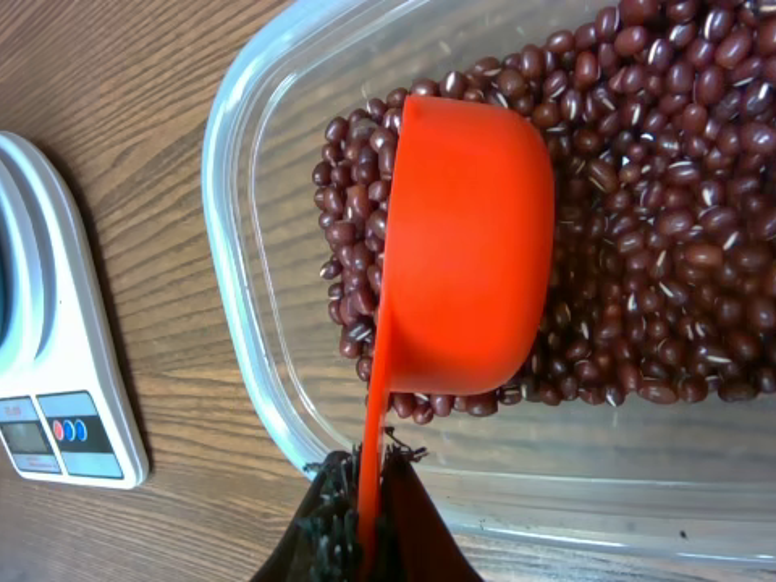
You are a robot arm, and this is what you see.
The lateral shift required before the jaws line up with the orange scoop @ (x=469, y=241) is 16 mm to the right.
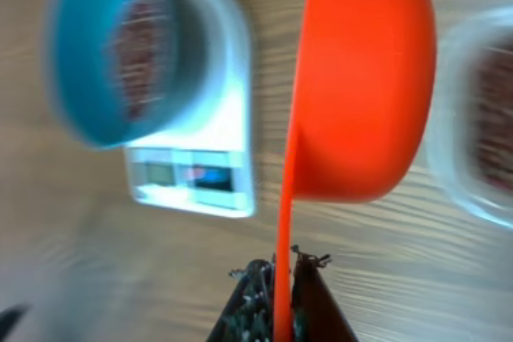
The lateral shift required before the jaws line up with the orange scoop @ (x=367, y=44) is 17 mm to the right.
